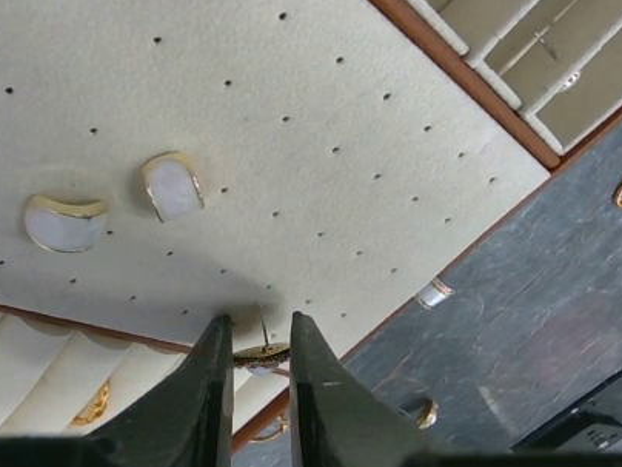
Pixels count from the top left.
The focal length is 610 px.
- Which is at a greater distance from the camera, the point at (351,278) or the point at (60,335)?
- the point at (351,278)
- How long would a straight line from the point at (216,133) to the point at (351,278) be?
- 6.1cm
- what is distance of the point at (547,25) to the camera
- 13.9cm
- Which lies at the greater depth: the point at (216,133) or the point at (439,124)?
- the point at (439,124)
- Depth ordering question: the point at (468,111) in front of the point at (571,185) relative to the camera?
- yes
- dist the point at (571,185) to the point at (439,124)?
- 9.9cm
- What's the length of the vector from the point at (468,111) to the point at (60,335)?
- 9.9cm
